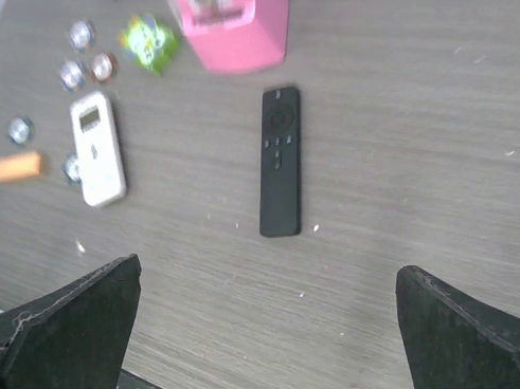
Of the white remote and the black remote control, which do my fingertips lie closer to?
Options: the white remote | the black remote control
the black remote control
